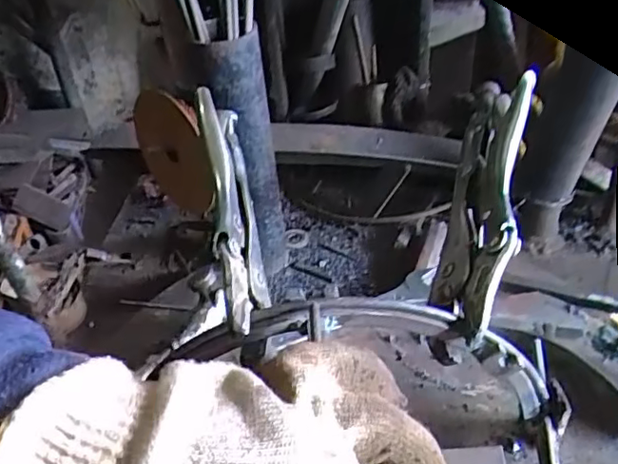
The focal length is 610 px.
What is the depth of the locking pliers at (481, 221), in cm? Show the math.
Edge pixels: (528, 69), (468, 344)
Physical span across the line of sight: about 18.0 cm
Apparent span = sqrt((528 - 468)^2 + (344 - 69)^2) = 281 px
Distance from the camera = focal length * physical span / apparent span = 610 * 18.0 / 281 = 39.1 cm
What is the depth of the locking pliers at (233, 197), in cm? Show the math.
Edge pixels: (203, 87), (248, 334)
Physical span across the line of sight: about 15.1 cm
Apparent span = sqrt((248 - 203)^2 + (334 - 87)^2) = 251 px
Distance from the camera = focal length * physical span / apparent span = 610 * 15.1 / 251 = 36.7 cm
